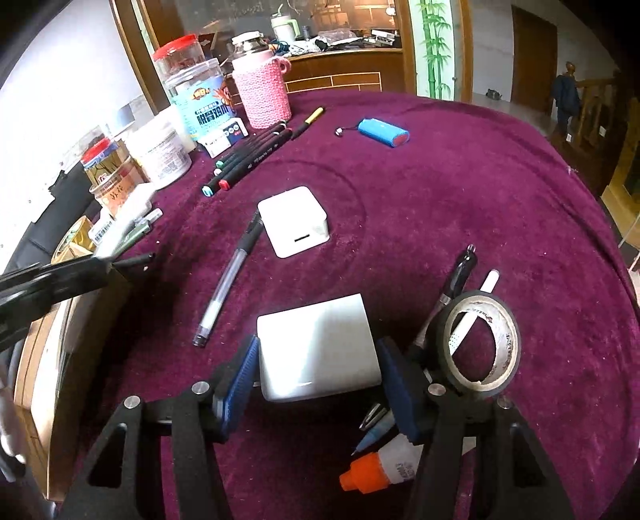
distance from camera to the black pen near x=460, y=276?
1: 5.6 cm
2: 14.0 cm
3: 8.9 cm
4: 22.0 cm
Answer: 2: 14.0 cm
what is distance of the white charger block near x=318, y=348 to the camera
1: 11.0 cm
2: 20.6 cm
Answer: 1: 11.0 cm
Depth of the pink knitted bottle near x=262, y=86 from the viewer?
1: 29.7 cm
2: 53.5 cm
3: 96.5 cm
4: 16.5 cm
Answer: 1: 29.7 cm
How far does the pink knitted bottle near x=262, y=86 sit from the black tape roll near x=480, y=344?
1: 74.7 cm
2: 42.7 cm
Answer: 2: 42.7 cm
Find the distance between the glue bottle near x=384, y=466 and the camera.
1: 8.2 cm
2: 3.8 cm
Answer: 1: 8.2 cm
